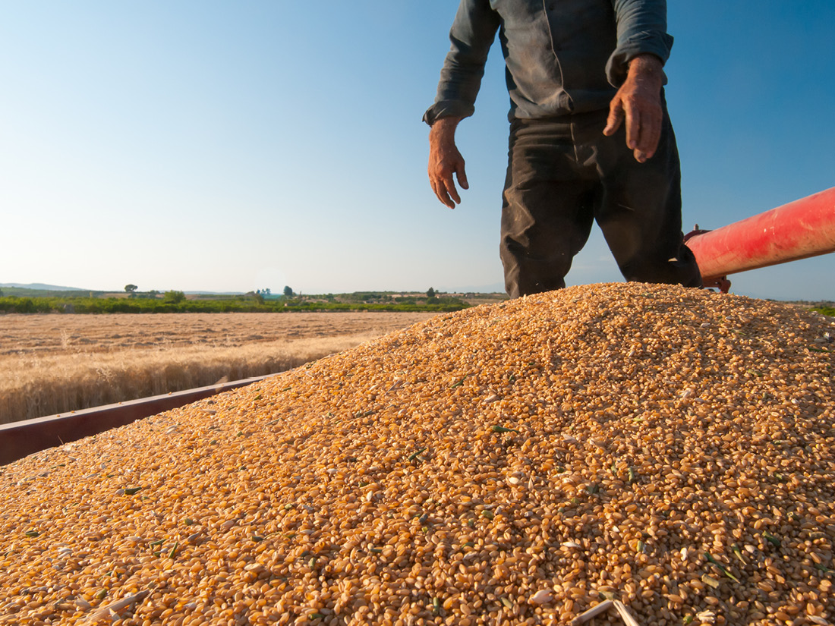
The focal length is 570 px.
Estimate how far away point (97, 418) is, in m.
1.064
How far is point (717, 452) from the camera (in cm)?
61.5
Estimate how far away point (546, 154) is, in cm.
113.1
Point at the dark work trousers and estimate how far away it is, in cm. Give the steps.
Position in the image: (585, 195)
Edge pixels: (505, 184), (681, 225)
Span in the image = sqrt((681 - 505)^2 + (225 - 184)^2) = 181 px
Physical span: about 36.0 cm
Depth = focal length * physical span / span in the image = 570 * 36.0 / 181 = 113.4 cm
